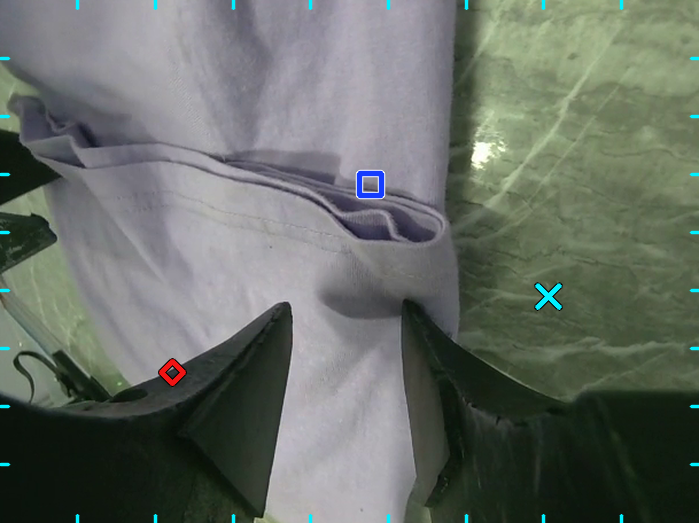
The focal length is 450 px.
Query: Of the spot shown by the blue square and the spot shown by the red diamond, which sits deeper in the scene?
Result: The spot shown by the blue square
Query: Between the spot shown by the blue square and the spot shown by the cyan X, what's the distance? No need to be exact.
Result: 2 in
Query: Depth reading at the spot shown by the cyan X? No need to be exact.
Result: 5 in
